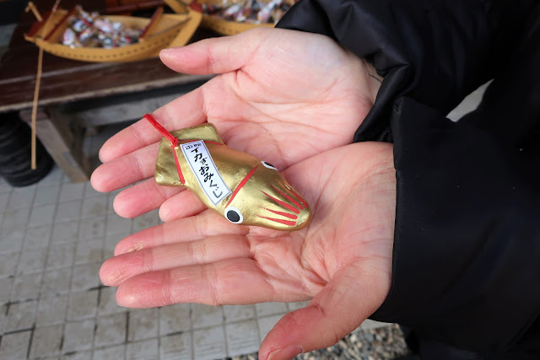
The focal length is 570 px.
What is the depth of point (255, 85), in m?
0.361
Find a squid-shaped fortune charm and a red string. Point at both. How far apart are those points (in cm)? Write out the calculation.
Squid-shaped fortune charm: pixel (229, 180), depth ≈ 30.7 cm
Red string: pixel (172, 143), depth ≈ 32.5 cm
Offset across the image ≈ 4.0 cm
Depth offset = 32.5 - 30.7 = 1.8 cm
Distance = √(offset across the image² + depth offset²) = √(4.0² + 1.8²) = 4.4 cm
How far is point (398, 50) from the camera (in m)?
0.307
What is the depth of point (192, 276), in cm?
28.7
